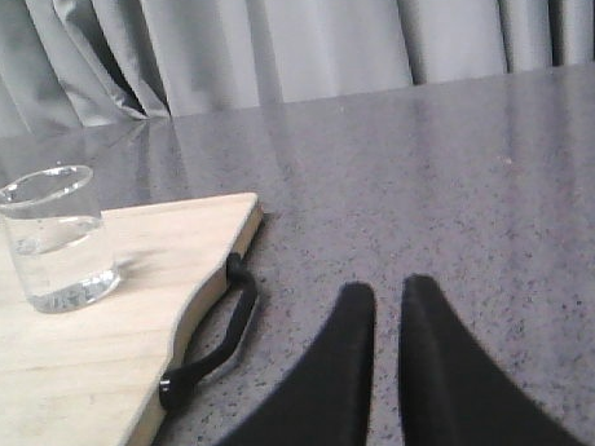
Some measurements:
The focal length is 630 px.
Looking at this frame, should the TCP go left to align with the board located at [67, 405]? yes
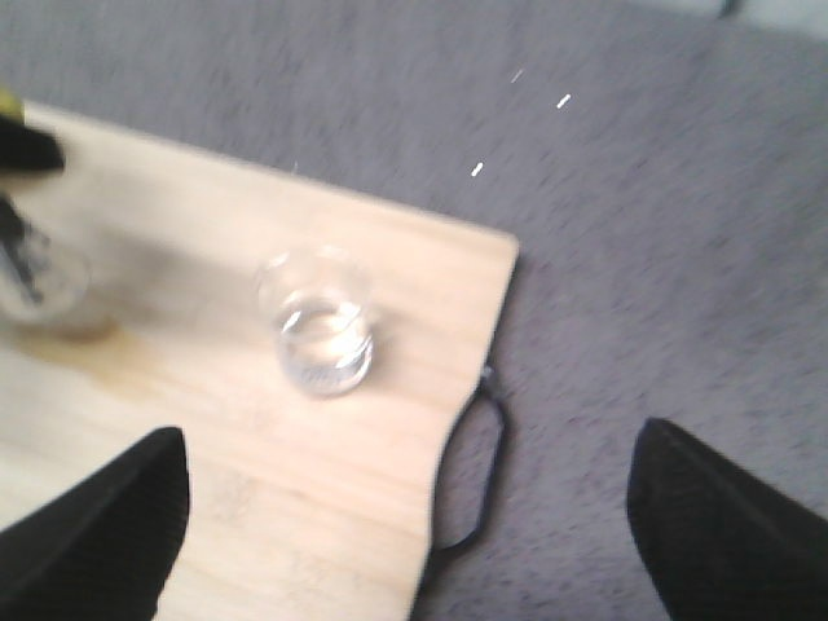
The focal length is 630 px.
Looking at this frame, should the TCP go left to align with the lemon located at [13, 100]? yes
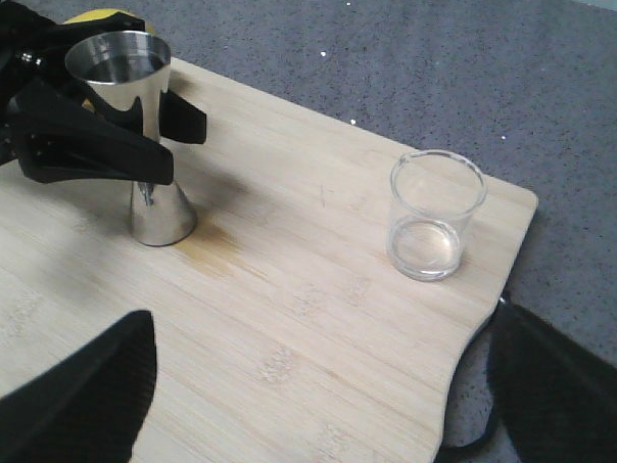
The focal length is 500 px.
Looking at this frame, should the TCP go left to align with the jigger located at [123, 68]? yes
